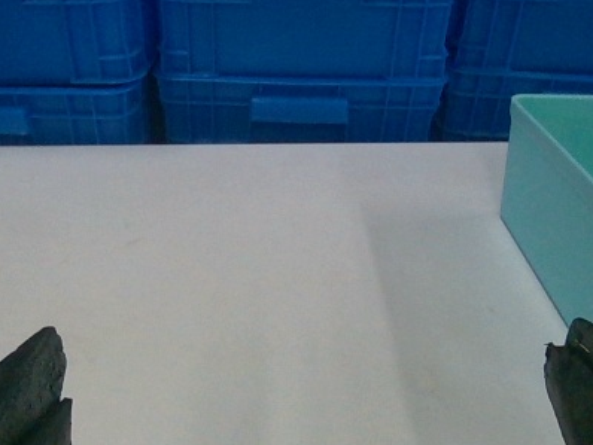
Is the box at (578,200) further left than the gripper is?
nope
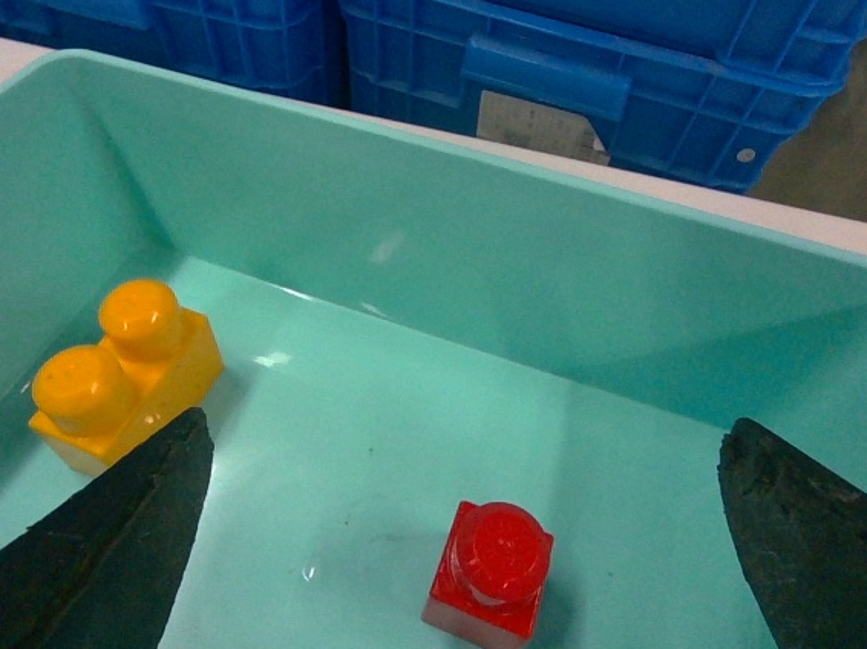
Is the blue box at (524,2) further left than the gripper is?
nope
